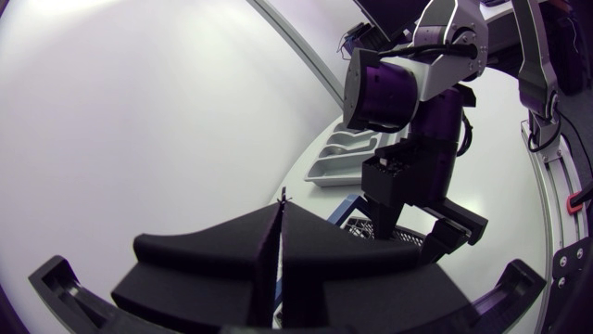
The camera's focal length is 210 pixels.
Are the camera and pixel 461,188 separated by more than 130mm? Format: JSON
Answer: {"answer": true}
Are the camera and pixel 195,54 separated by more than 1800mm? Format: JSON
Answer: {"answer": false}
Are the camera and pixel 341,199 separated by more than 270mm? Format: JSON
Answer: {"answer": true}
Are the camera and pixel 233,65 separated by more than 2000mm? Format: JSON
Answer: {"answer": false}
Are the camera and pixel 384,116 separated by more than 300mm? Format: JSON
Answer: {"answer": false}
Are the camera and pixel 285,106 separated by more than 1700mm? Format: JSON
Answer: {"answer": false}
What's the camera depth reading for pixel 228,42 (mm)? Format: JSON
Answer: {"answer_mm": 917}
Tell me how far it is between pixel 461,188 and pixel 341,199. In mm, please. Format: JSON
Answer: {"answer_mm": 328}
